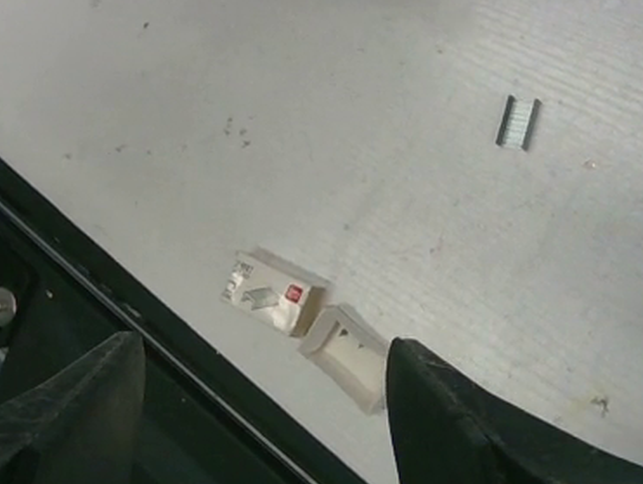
Find the depth of the spot at pixel 184,80. No need to be exact.
Answer: Approx. 42 centimeters
Find the depth of the spot at pixel 532,2. No need to be exact.
Answer: Approx. 32 centimeters
Find the depth of the spot at pixel 255,328. No need to be exact.
Answer: Approx. 39 centimeters
Find the depth of the spot at pixel 170,405. No need to be exact.
Answer: Approx. 42 centimeters
Find the depth of the spot at pixel 84,125. No need to be exact.
Answer: Approx. 46 centimeters
Find the depth of the spot at pixel 309,403. No need to be exact.
Answer: Approx. 38 centimeters
